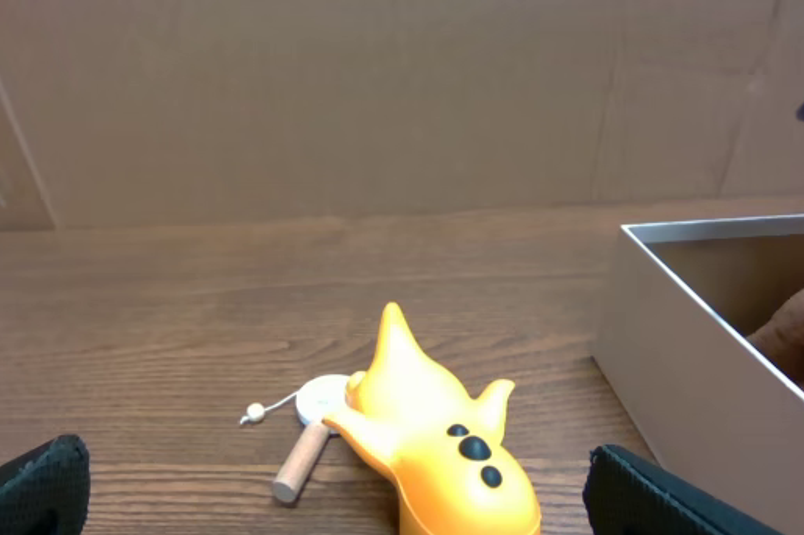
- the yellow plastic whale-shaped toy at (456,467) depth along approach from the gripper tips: 9 centimeters
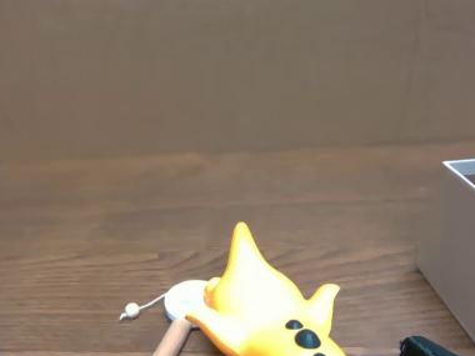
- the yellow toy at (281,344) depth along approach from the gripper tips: 9 centimeters
